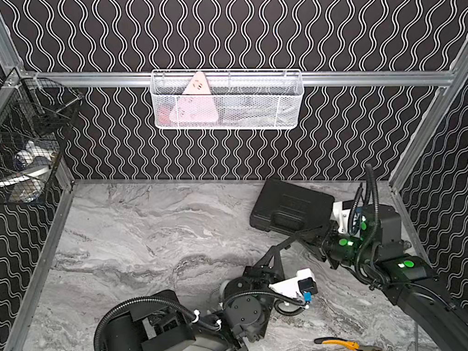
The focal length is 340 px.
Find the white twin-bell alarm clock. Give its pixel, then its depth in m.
(247, 313), 0.635 m
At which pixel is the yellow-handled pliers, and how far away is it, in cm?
(359, 350), 86.0 cm
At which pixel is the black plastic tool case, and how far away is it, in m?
(281, 207), 1.090 m
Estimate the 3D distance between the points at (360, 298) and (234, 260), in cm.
36.7
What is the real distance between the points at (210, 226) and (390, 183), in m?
0.69
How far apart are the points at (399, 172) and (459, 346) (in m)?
0.87
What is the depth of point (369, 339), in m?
0.88
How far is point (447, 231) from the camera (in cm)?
98.9
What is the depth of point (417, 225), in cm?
114.8
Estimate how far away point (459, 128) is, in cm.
95.3
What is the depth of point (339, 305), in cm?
94.4
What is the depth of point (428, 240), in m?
1.09
